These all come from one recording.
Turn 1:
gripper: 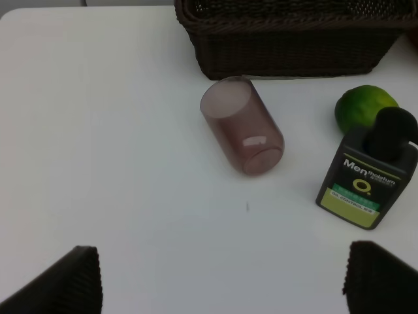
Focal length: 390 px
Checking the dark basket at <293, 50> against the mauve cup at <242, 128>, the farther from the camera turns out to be the dark basket.
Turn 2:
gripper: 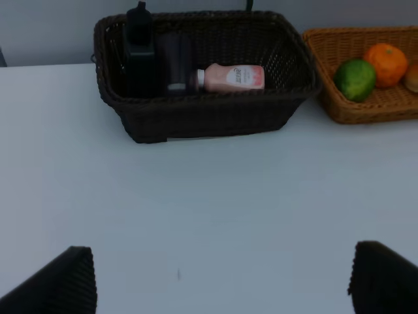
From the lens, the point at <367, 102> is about 65 centimetres away.
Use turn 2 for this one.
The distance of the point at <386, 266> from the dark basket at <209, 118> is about 44 centimetres.
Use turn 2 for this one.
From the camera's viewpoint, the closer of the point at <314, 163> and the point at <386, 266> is the point at <386, 266>.
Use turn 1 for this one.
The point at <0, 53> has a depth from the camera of 56 centimetres.
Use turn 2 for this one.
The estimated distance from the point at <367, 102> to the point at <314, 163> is 16 centimetres.
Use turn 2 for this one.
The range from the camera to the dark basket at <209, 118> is 53 centimetres.
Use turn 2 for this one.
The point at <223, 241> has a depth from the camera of 49 centimetres.
